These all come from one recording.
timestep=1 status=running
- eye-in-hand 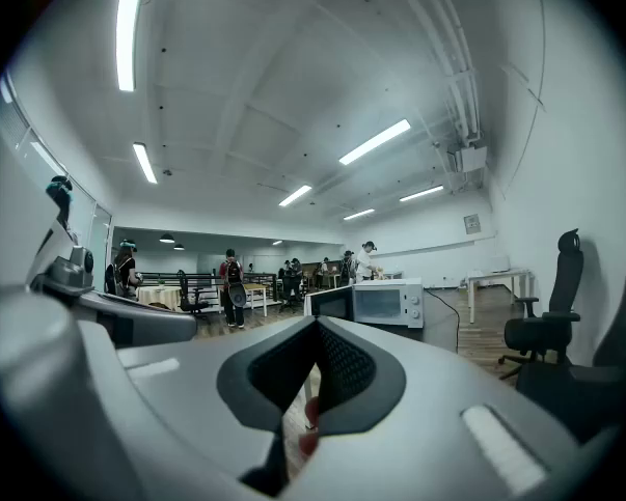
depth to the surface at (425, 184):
3.7 meters
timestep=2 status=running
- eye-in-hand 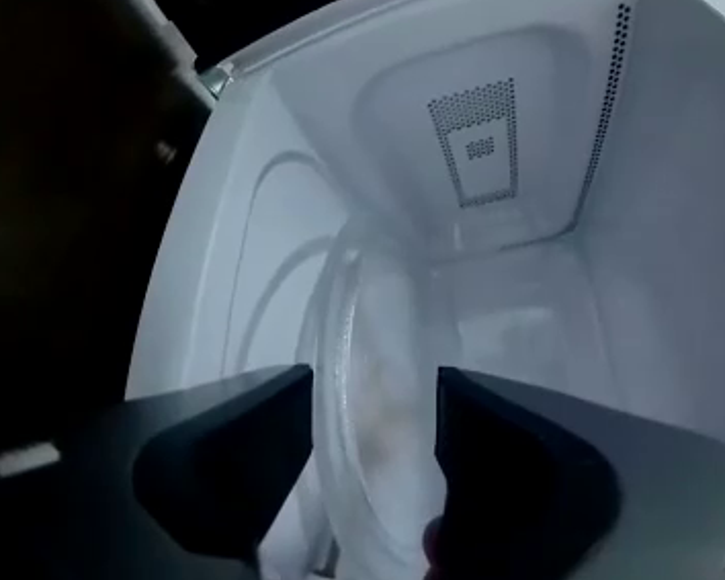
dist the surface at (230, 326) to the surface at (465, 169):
0.2 meters
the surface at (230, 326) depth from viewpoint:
0.1 meters
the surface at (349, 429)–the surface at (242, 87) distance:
0.2 meters
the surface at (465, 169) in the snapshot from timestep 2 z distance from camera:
0.2 meters
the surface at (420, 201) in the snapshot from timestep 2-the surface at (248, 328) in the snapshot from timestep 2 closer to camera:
the surface at (248, 328) in the snapshot from timestep 2
